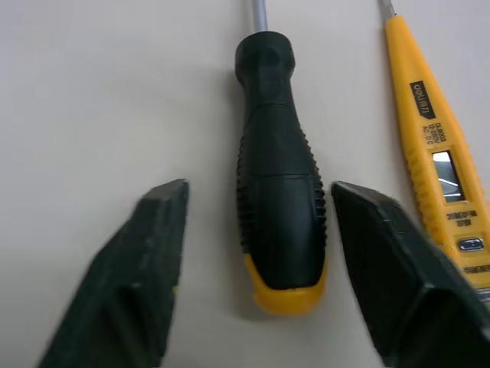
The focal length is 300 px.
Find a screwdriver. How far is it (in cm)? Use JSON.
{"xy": [279, 192], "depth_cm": 8.3}
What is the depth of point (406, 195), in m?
0.106
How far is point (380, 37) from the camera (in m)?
0.127
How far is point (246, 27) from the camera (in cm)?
12.3
